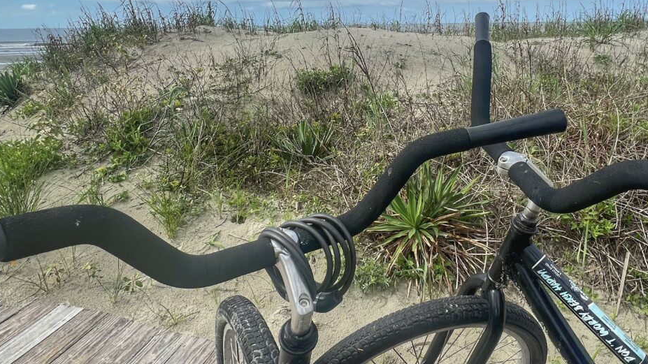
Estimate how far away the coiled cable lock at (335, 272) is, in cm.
82.0
